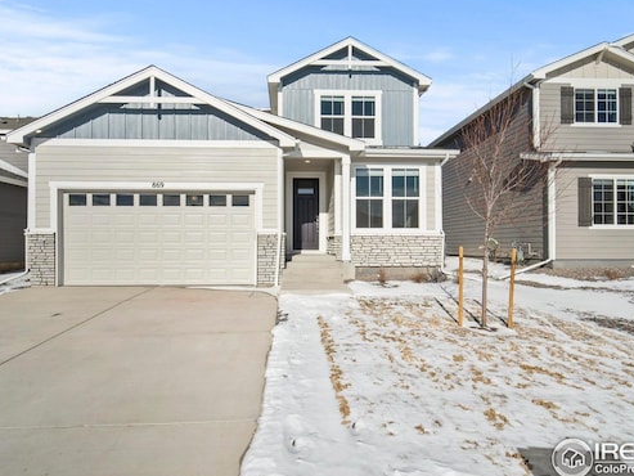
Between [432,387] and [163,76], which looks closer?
[432,387]

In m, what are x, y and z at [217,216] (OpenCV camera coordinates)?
(-2.48, -0.54, 10.90)

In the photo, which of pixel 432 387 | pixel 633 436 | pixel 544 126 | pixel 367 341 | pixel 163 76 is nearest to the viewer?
pixel 633 436

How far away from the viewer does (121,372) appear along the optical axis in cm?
476

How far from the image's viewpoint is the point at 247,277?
35.9 ft

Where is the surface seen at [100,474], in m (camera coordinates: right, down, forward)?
(-1.40, 1.53, 2.83)

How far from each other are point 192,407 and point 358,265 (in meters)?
8.93

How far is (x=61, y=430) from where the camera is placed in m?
3.42

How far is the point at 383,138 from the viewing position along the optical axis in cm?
1435

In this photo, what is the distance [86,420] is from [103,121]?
8.89 meters

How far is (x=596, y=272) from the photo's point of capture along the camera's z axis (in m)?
13.7

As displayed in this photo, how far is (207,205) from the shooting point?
10.9m

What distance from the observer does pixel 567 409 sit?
3.96 m

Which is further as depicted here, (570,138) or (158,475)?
(570,138)

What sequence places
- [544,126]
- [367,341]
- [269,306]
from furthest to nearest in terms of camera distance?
[544,126] → [269,306] → [367,341]

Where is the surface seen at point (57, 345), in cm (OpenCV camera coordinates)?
(-346, 143, 575)

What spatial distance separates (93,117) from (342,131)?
24.1 feet

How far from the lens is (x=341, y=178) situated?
11961 millimetres

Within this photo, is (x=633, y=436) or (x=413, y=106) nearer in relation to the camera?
(x=633, y=436)

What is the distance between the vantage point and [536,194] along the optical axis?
14766 millimetres

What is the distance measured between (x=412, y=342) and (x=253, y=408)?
2.80m

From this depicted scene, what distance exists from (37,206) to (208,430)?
31.0 feet

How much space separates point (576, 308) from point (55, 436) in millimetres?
8742
